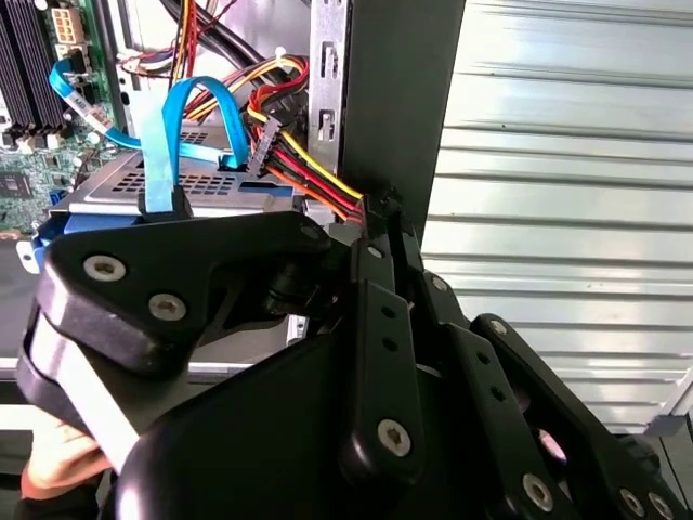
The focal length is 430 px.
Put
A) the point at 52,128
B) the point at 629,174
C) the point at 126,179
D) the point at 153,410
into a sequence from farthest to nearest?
the point at 629,174, the point at 52,128, the point at 126,179, the point at 153,410

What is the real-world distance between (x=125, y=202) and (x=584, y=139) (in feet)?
1.082

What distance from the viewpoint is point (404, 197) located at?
0.548ft

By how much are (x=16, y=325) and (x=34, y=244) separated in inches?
4.50

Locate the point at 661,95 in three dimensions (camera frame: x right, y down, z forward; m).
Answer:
(0.238, -0.122, 0.319)

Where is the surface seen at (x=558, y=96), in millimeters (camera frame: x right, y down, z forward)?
(159, -120, 318)

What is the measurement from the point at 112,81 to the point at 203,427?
0.995 feet

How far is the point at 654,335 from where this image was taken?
454mm

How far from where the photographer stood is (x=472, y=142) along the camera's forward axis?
1.099 ft

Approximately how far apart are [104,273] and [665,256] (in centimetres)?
47.3

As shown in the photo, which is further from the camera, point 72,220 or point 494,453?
point 72,220

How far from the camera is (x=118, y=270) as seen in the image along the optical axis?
74 millimetres

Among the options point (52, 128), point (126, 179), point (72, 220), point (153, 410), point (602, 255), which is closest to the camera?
point (153, 410)

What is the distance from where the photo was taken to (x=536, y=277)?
410 millimetres

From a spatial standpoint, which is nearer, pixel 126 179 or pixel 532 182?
pixel 126 179

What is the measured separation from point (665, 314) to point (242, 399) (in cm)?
50.9

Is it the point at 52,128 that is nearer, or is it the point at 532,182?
the point at 52,128

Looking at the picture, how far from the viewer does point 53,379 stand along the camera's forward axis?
0.251ft

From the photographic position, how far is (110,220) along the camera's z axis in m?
0.194

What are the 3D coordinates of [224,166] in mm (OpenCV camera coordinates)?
(-69, -52, 244)

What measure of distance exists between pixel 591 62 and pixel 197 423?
35.6cm

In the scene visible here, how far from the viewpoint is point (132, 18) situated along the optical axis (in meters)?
0.272

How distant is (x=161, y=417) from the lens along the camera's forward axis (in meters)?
0.062
